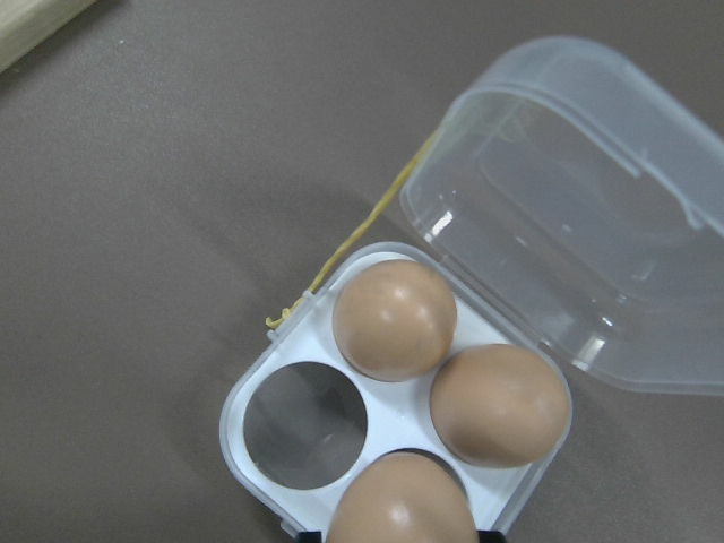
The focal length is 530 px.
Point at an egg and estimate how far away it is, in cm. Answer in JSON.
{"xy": [499, 401], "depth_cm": 16.6}
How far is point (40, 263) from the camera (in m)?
0.21
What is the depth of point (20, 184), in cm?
21.3
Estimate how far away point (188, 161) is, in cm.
22.8
